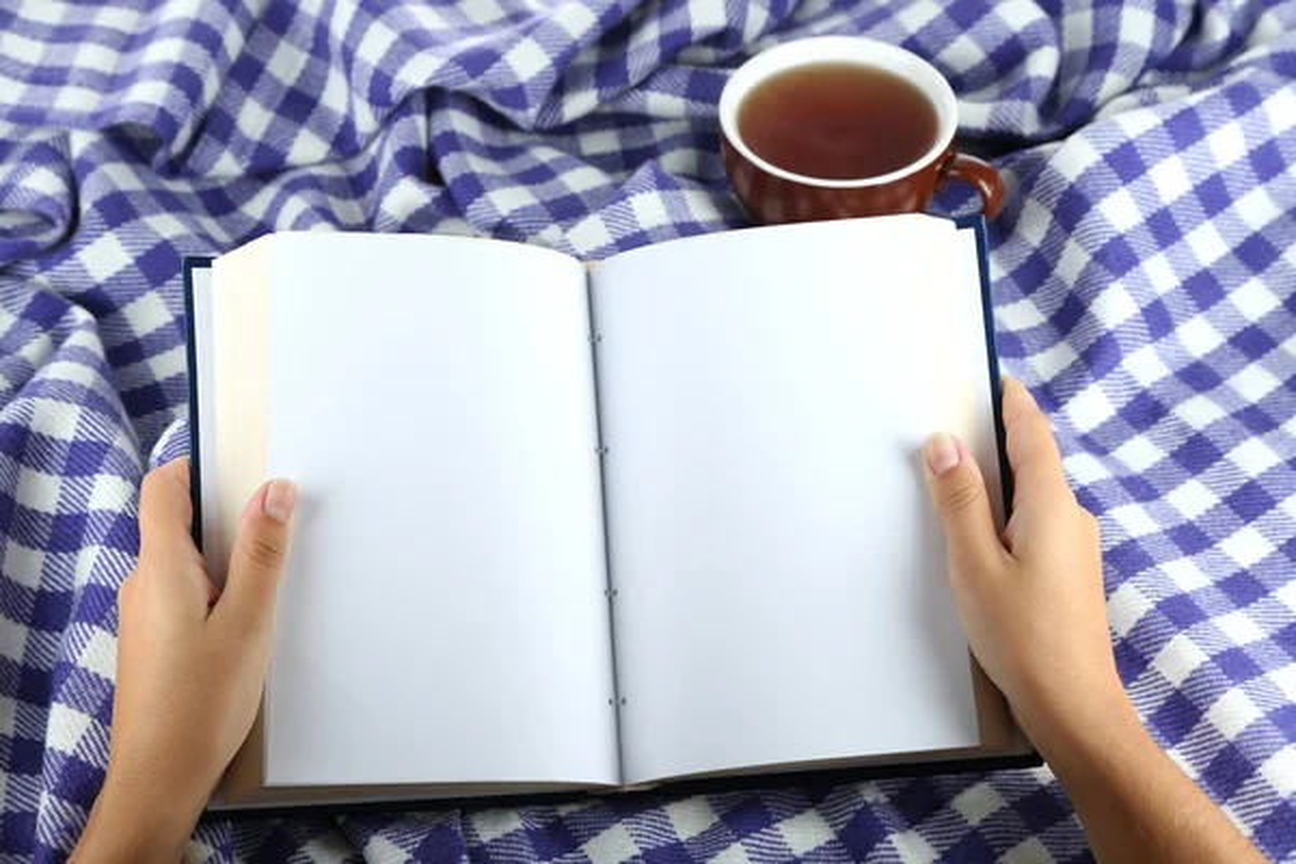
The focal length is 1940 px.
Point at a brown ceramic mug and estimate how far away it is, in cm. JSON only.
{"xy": [847, 193], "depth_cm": 80.5}
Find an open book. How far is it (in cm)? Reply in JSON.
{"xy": [601, 508], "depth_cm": 73.3}
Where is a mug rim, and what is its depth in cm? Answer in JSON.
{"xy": [841, 55], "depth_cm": 85.7}
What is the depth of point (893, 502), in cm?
71.6
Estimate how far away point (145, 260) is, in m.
0.863
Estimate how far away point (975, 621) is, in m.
0.704
